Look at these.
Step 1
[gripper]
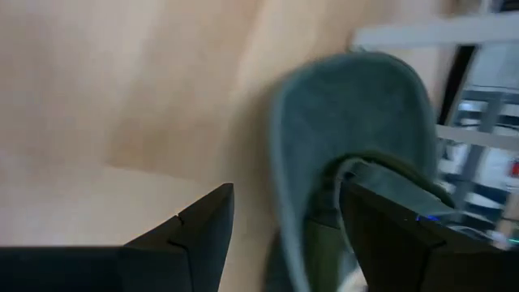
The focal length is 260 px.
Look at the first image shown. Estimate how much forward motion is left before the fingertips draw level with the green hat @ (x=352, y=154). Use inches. 4
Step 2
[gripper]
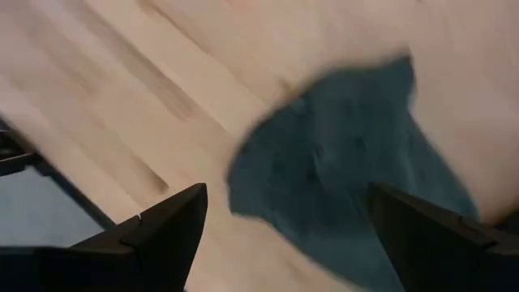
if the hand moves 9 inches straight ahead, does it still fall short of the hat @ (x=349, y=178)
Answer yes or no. No
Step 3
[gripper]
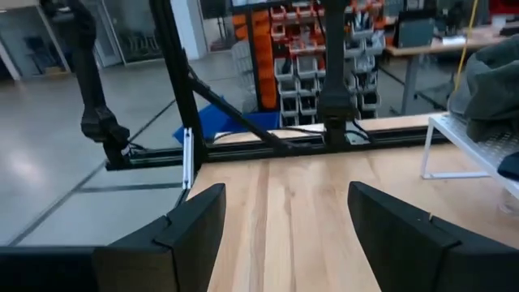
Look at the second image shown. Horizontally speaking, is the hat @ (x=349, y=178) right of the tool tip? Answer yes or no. Yes
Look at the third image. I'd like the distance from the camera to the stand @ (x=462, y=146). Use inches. 16
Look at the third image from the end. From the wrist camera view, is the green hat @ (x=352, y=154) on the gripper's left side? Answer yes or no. No
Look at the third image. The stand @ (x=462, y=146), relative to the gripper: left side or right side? right
